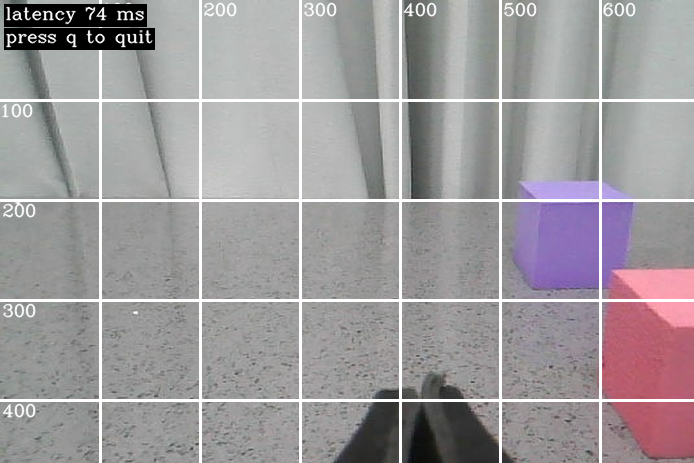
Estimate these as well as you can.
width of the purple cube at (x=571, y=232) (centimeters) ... 7.9
